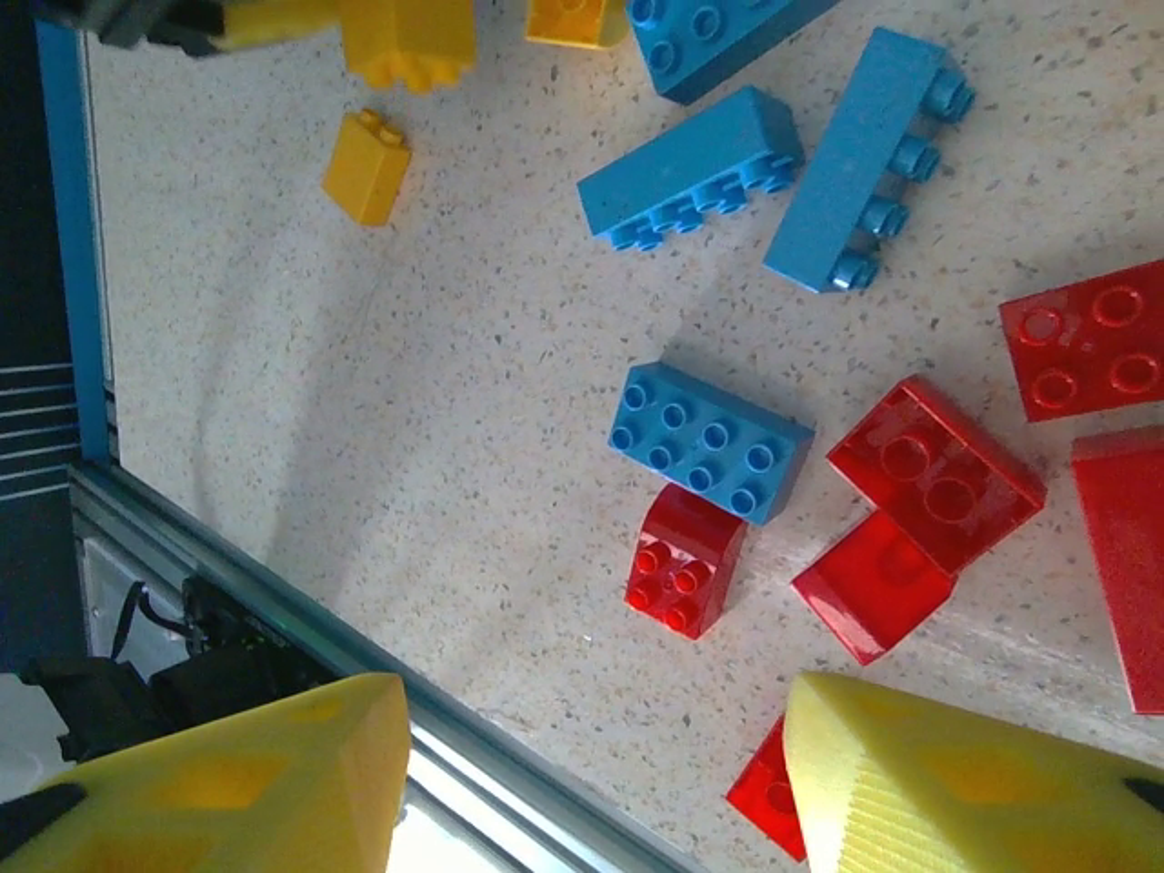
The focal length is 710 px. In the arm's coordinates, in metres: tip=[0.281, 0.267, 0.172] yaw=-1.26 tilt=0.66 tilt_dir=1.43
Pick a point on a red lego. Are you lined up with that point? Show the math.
Red lego: pixel (1084, 341)
Where the gripper would land, going straight down: (870, 487)
Offset right in the image: about 0.047 m
Offset up in the image: about 0.043 m
Image right, in the arm's axes = (cos(yaw), sin(yaw)) = (cos(-1.26), sin(-1.26)) = (0.306, -0.952)
Image up, in the arm's axes = (-sin(yaw), cos(yaw)) = (0.952, 0.306)
Move = offset right * image right + offset up * image up = 0.047 * (0.306, -0.952) + 0.043 * (0.952, 0.306) = (0.055, -0.032) m
New position = tip + move = (0.281, 0.267) + (0.055, -0.032) = (0.336, 0.235) m
Distance to move = sqrt(0.055^2 + (-0.032)^2) = 0.064 m
Lined up (within 0.02 m)? 0.064 >= 0.02, so no
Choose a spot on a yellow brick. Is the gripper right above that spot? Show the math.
Yellow brick: pixel (370, 159)
Where the gripper would land, going straight down: (870, 487)
Offset right in the image: about -0.216 m
Offset up in the image: about 0.117 m
Image right, in the arm's axes = (cos(yaw), sin(yaw)) = (cos(-1.26), sin(-1.26)) = (0.306, -0.952)
Image up, in the arm's axes = (-sin(yaw), cos(yaw)) = (0.952, 0.306)
Move = offset right * image right + offset up * image up = -0.216 * (0.306, -0.952) + 0.117 * (0.952, 0.306) = (0.045, 0.241) m
New position = tip + move = (0.281, 0.267) + (0.045, 0.241) = (0.326, 0.508) m
Distance to move = sqrt(0.045^2 + 0.241^2) = 0.245 m
Lined up (within 0.02 m)? 0.245 >= 0.02, so no
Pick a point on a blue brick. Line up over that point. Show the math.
Blue brick: pixel (906, 90)
Where the gripper would land, going straight down: (870, 487)
Offset right in the image: about 0.006 m
Offset up in the image: about 0.103 m
Image right, in the arm's axes = (cos(yaw), sin(yaw)) = (cos(-1.26), sin(-1.26)) = (0.306, -0.952)
Image up, in the arm's axes = (-sin(yaw), cos(yaw)) = (0.952, 0.306)
Move = offset right * image right + offset up * image up = 0.006 * (0.306, -0.952) + 0.103 * (0.952, 0.306) = (0.100, 0.026) m
New position = tip + move = (0.281, 0.267) + (0.100, 0.026) = (0.381, 0.293) m
Distance to move = sqrt(0.100^2 + 0.026^2) = 0.103 m
Lined up already (within 0.02 m)? 0.103 >= 0.02, so no
